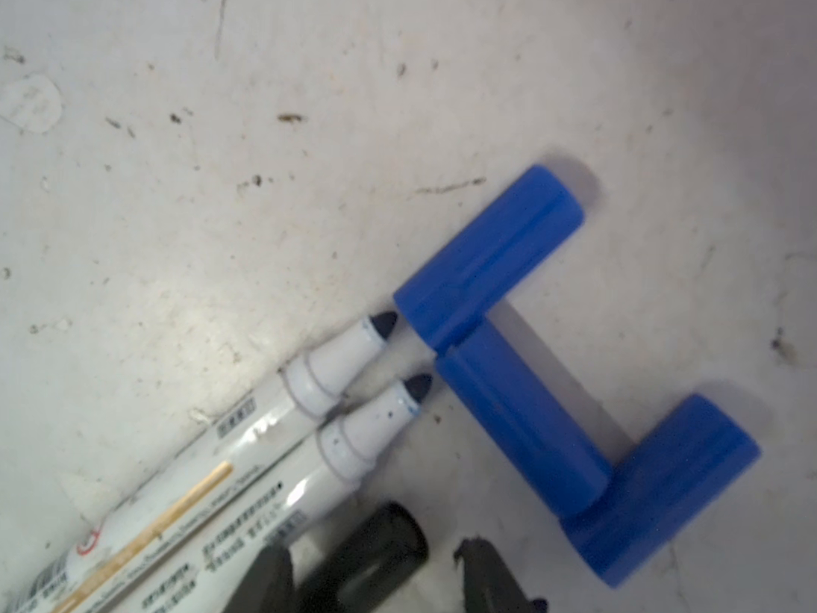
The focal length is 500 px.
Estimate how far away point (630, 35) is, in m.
0.090
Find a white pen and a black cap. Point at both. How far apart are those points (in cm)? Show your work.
White pen: pixel (277, 415), depth ≈ 9.5 cm
Black cap: pixel (381, 555), depth ≈ 10.0 cm
Difference in the image plane ≈ 3.4 cm
Depth difference = 10.0 − 9.5 = 0.5 cm
Distance = √(difference in the image plane² + depth difference²) = √(3.4² + 0.5²) = 3.4 cm
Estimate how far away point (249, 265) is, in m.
0.105
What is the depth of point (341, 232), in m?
0.101
